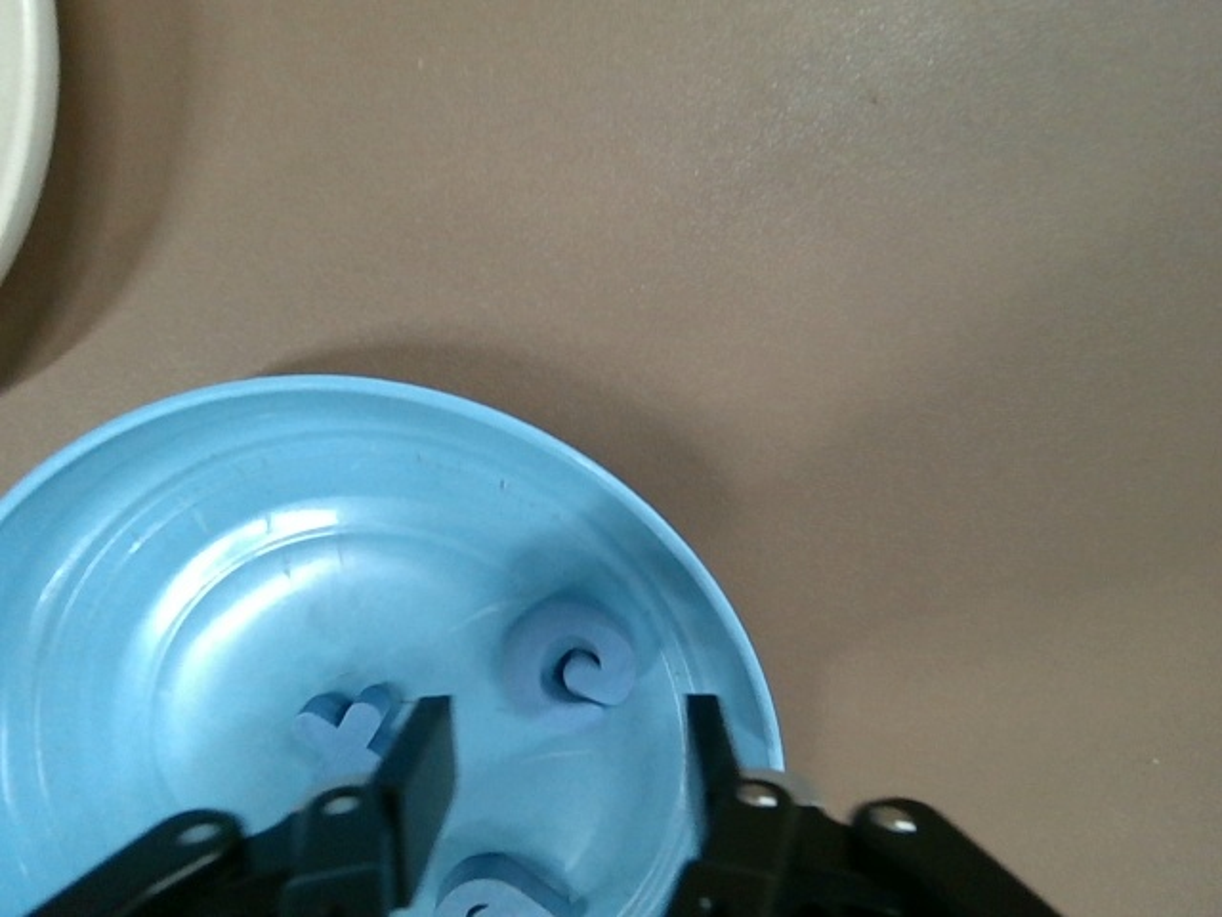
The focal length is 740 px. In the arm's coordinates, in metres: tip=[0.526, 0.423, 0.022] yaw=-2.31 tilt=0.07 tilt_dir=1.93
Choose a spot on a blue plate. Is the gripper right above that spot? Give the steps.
Blue plate: at (172, 554)
Spot straight below the gripper: (572, 691)
Error right in the image ≈ -0.095 m
Error up in the image ≈ 0.035 m
Image right, in the arm's axes = (cos(yaw), sin(yaw)) = (cos(-2.31), sin(-2.31)) = (-0.674, -0.739)
Image up, in the arm's axes = (-sin(yaw), cos(yaw)) = (0.739, -0.674)
Move = error right · image right + error up · image up = -0.095 · (-0.674, -0.739) + 0.035 · (0.739, -0.674) = (0.090, 0.047) m
Target = tip + move = (0.526, 0.423) + (0.090, 0.047) = (0.616, 0.470) m
Distance to move = √(0.090² + 0.047²) = 0.102 m
Lined up (within 0.02 m)? 0.102 ≥ 0.02, so no
